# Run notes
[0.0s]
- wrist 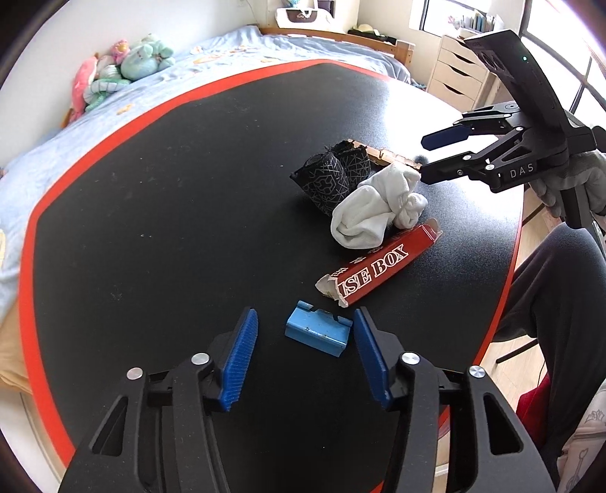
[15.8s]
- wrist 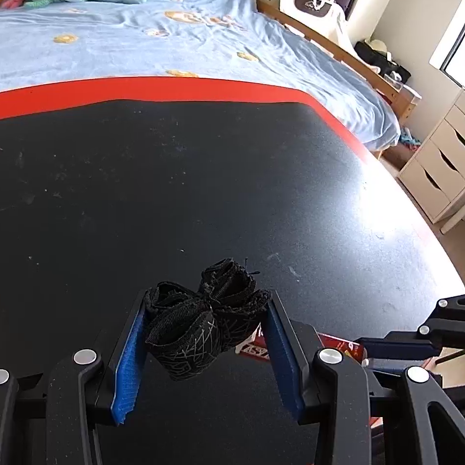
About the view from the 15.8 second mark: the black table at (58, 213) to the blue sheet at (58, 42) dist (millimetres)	638
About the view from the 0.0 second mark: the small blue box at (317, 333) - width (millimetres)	21
